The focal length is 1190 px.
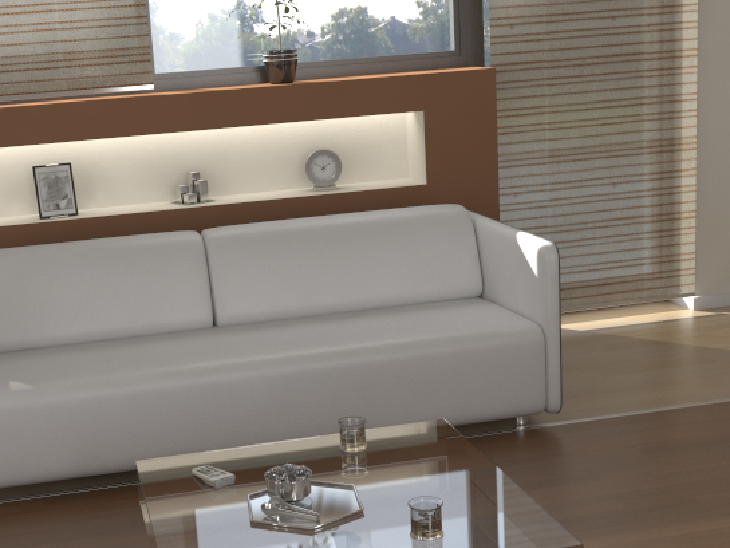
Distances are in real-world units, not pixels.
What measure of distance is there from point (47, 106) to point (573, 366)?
238 cm

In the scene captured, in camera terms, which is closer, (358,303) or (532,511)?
(532,511)

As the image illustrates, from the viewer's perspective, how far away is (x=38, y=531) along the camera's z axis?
11.6ft

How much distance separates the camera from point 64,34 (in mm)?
4715

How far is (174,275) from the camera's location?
4342mm

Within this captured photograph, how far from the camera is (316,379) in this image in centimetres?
392

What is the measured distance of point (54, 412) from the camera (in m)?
3.70

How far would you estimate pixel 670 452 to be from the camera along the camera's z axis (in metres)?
3.95

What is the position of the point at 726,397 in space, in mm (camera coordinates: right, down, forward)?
(1322, 454, 4470)

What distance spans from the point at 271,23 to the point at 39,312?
168 cm

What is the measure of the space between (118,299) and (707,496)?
2.11 meters

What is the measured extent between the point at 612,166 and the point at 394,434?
2540 millimetres

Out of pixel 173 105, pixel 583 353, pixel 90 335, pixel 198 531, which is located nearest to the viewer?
pixel 198 531

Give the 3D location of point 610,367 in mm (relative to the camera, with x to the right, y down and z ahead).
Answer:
(988, 381, 4895)

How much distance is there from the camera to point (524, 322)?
4184 mm

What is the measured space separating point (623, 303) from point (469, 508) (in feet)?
9.76

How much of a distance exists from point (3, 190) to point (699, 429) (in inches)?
115

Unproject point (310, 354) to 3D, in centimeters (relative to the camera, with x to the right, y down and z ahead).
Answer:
(-18, 27, 393)

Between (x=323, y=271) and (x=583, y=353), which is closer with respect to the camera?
(x=323, y=271)

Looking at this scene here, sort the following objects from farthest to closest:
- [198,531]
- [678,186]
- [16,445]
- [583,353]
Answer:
[678,186]
[583,353]
[16,445]
[198,531]

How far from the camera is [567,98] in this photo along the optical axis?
17.6 feet

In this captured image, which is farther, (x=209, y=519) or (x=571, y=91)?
(x=571, y=91)

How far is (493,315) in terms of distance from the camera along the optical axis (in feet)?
14.1
